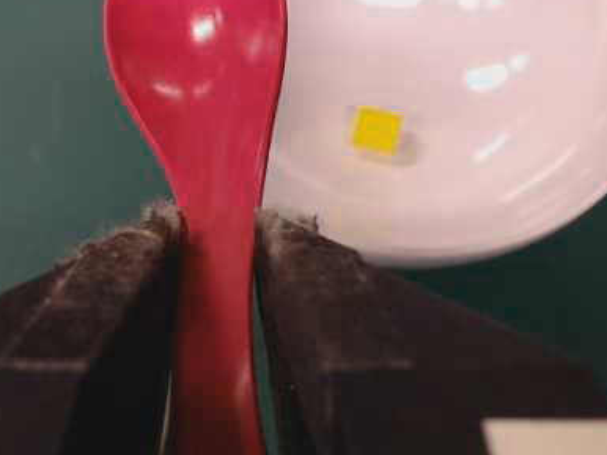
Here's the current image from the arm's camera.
Q1. Estimate the distance that separates the spot at (36, 265) and the spot at (104, 225).
A: 3.9 cm
B: 2.6 cm
C: 5.6 cm
D: 8.2 cm
A1. B

Q2. Estimate the distance that separates the spot at (5, 2) and the spot at (488, 76).
A: 5.1 cm
B: 18.6 cm
C: 9.8 cm
D: 35.3 cm
A2. B

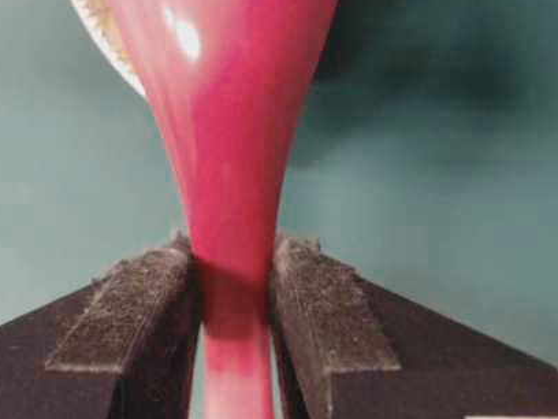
Q3. Estimate the distance that separates the spot at (238, 180) and the spot at (37, 78).
A: 8.8 cm
B: 5.5 cm
C: 3.5 cm
D: 13.9 cm
A3. A

Q4. Estimate the distance that separates the spot at (447, 81) and the spot at (43, 288).
A: 39.6 cm
B: 11.3 cm
C: 17.2 cm
D: 26.1 cm
A4. B

